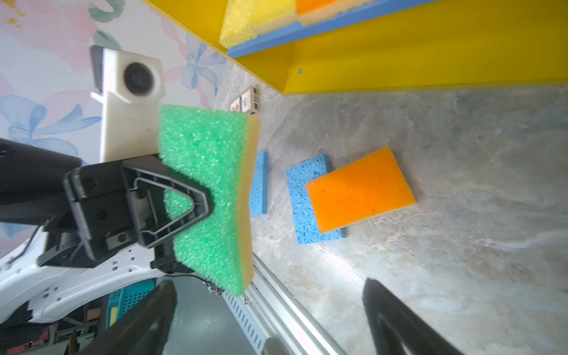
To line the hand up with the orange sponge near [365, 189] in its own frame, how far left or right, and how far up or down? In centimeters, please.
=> 12.3 to the right, 3.5 down
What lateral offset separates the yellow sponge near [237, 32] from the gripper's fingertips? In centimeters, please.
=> 3.6 to the left
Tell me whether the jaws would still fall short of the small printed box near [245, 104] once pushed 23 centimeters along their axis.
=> Yes.
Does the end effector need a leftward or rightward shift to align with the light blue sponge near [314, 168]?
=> right
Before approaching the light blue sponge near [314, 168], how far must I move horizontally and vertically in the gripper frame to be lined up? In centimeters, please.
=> 7.5 to the right, 4.2 down
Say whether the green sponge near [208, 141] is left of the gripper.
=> Yes.
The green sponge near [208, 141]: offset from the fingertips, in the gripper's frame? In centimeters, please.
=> 3.3 to the left, 5.4 up, 4.9 forward
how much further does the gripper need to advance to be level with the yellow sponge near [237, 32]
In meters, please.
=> 0.240
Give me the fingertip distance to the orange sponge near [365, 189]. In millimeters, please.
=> 198
